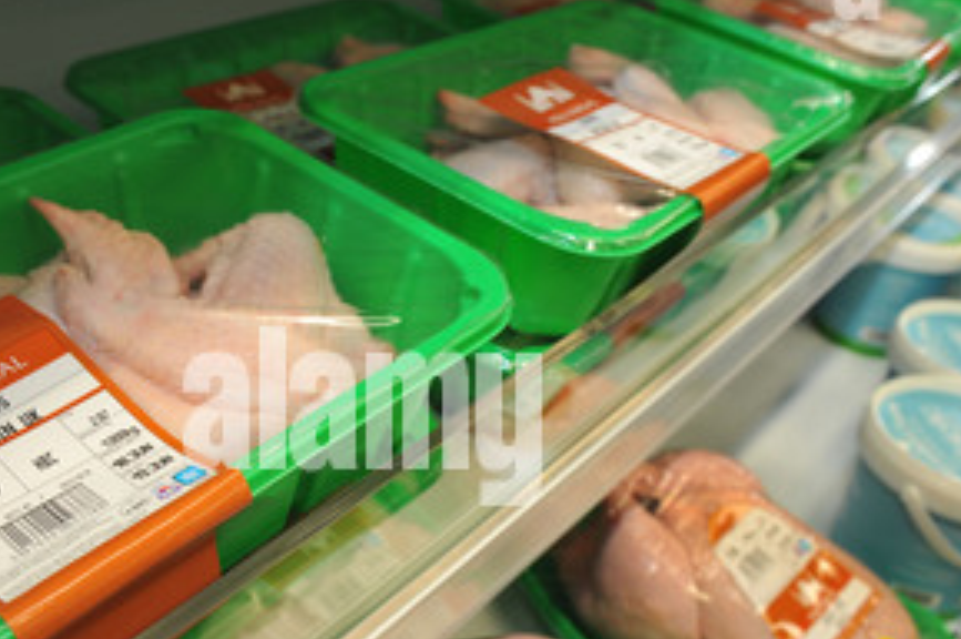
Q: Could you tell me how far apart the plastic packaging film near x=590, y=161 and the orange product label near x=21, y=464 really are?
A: 270 mm.
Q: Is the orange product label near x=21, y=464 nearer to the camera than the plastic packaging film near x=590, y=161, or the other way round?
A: The orange product label.
